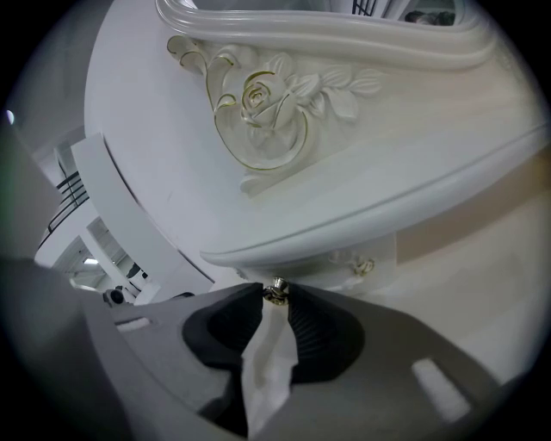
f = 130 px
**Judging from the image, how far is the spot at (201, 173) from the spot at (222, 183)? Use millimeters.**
64 mm

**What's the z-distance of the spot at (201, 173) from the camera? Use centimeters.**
27.3 cm

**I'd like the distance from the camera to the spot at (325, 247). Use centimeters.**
4.8 cm

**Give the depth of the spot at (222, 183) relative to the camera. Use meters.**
0.269 m

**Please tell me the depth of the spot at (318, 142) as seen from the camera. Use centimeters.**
13.5 cm

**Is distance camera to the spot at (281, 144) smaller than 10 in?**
yep

